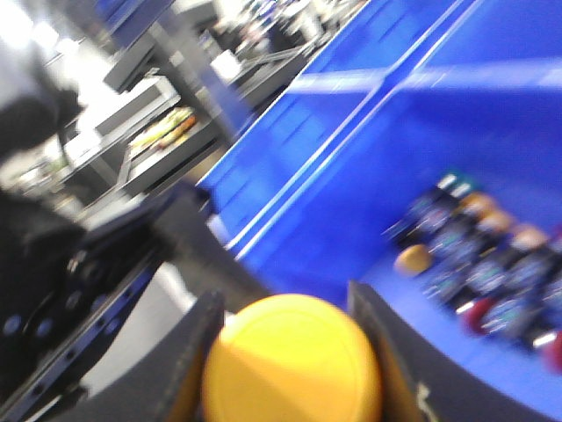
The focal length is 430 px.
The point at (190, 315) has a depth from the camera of 10cm.
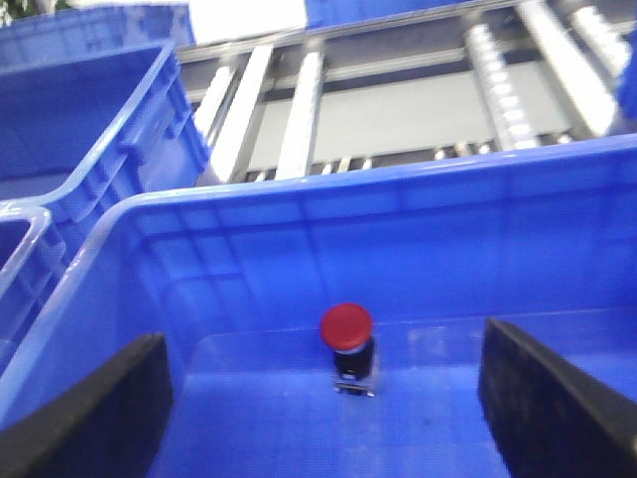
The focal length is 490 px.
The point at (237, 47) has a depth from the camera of 94cm.
